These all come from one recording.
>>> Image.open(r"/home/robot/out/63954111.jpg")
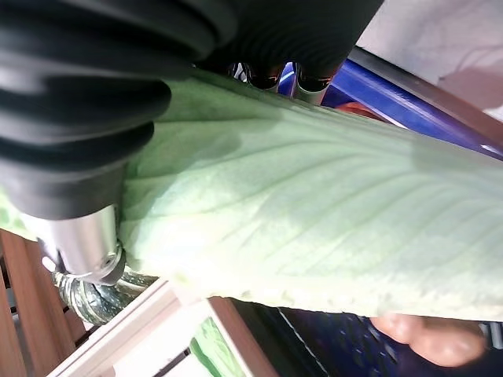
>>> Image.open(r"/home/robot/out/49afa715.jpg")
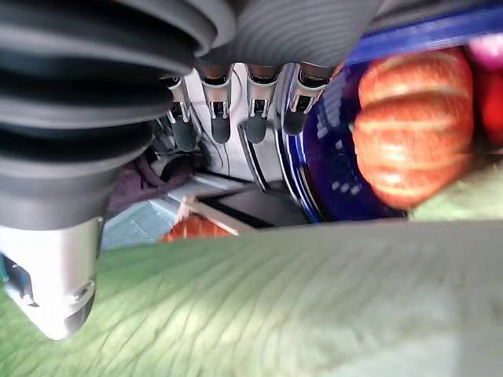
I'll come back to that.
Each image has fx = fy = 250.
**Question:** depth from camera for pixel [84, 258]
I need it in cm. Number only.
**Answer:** 6.5

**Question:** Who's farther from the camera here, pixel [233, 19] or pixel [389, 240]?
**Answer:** pixel [389, 240]

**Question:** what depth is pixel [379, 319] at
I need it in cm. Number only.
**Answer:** 9.7

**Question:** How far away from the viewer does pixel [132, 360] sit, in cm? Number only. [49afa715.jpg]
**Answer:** 11.6

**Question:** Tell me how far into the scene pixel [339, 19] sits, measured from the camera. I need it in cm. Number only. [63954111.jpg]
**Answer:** 6.1

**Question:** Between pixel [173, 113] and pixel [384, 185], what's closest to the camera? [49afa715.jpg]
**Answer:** pixel [173, 113]

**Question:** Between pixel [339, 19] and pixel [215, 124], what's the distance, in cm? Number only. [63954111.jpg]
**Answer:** 4.2

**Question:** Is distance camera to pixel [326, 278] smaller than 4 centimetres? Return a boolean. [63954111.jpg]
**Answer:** False

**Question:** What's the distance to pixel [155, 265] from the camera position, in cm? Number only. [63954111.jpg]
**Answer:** 8.7

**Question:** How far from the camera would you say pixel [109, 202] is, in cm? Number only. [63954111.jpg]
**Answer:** 6.7

